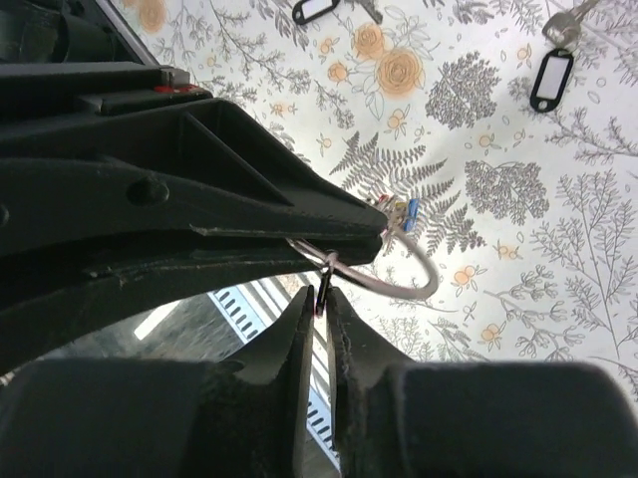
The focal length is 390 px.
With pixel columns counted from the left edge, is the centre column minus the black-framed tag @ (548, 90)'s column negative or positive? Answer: negative
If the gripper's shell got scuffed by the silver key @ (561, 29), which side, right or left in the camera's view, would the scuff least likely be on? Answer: left
